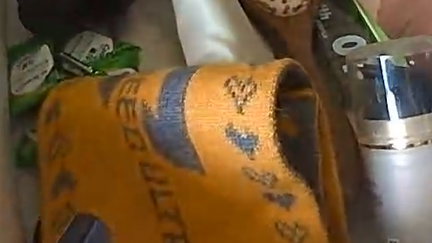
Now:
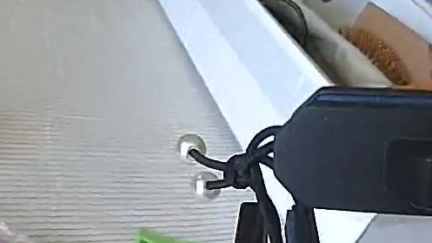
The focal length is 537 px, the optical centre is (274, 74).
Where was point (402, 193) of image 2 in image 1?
moved
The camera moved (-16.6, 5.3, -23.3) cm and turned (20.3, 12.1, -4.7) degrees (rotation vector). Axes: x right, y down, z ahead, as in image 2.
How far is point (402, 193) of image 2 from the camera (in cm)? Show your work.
In image 1: it moved, so can't triangulate
Depth by eye ≈ 8.5 cm
